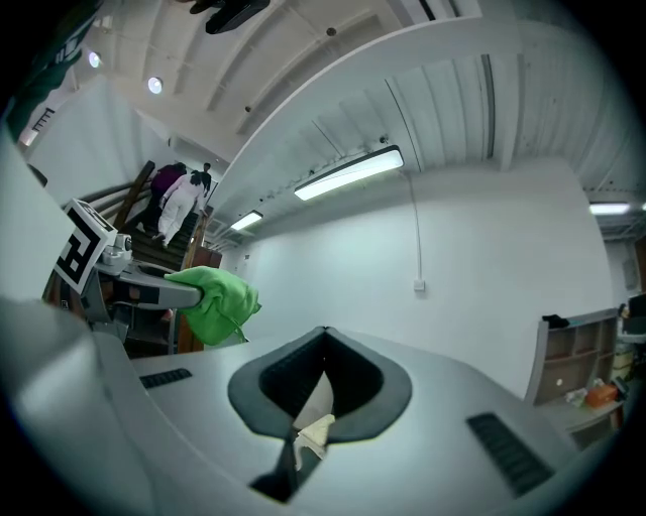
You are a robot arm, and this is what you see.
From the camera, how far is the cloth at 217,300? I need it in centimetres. 15.9
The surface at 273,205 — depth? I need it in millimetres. 2461
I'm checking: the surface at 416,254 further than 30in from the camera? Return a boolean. true
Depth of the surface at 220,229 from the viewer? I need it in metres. 3.277
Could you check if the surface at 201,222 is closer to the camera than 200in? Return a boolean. true
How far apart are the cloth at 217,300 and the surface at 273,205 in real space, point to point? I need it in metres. 2.607
